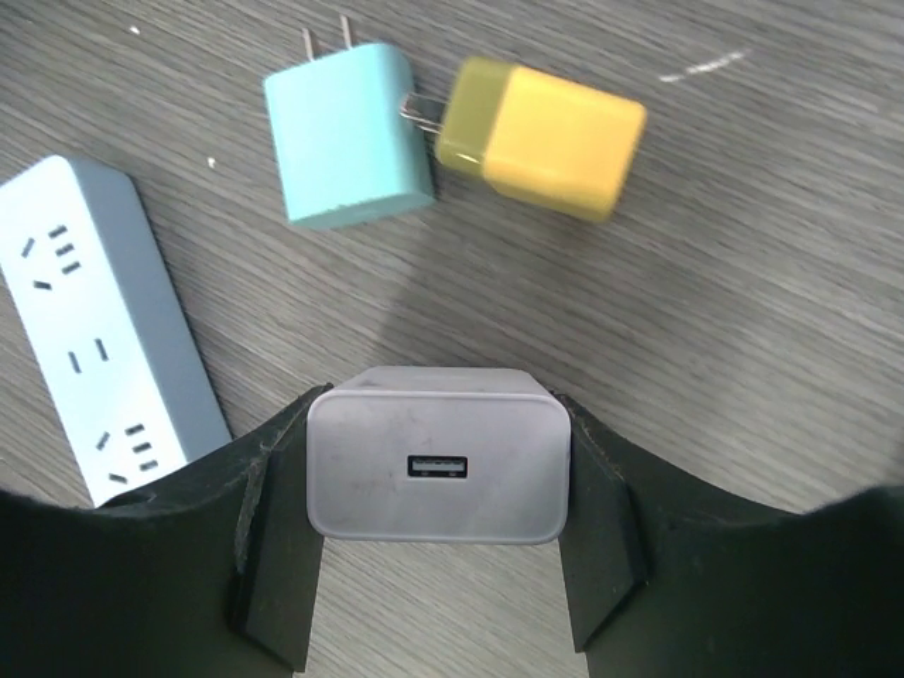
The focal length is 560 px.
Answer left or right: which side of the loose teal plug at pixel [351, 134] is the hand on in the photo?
Right.
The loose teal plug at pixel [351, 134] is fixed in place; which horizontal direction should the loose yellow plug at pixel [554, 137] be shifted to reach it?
Left.
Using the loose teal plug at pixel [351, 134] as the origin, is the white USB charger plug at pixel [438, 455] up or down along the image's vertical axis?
Down.
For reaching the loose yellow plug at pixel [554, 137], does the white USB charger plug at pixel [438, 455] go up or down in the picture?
Up.
